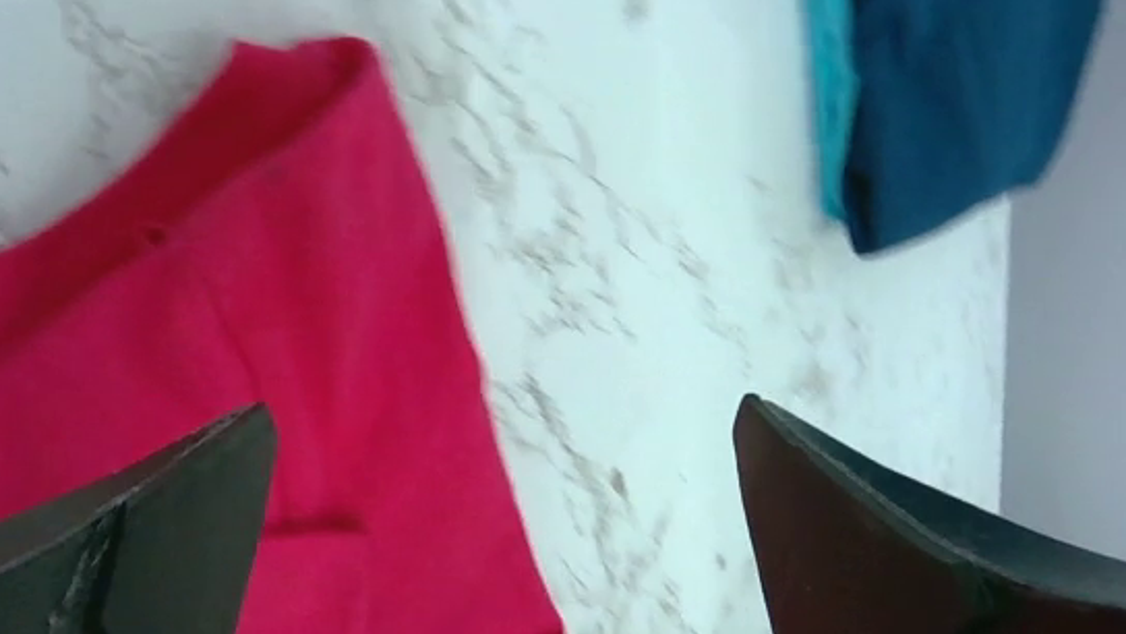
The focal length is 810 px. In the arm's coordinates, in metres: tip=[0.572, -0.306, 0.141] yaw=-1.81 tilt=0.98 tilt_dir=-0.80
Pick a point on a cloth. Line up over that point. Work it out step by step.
Cloth: at (263, 260)
Going straight down, the gripper lands at: (282, 355)
Offset right in the picture ≈ -0.006 m
Offset up in the picture ≈ 0.026 m
Picture right, in the arm's axes = (cos(yaw), sin(yaw)) = (cos(-1.81), sin(-1.81)) = (-0.237, -0.972)
Picture up, in the arm's axes = (-sin(yaw), cos(yaw)) = (0.972, -0.237)
Move = offset right × picture right + offset up × picture up = -0.006 × (-0.237, -0.972) + 0.026 × (0.972, -0.237) = (0.027, 0.000) m
New position = tip + move = (0.572, -0.306) + (0.027, 0.000) = (0.599, -0.306) m
Distance to move = √(0.027² + 0.000²) = 0.027 m
Lined up before the move (within 0.02 m)? 0.027 ≥ 0.02, so no
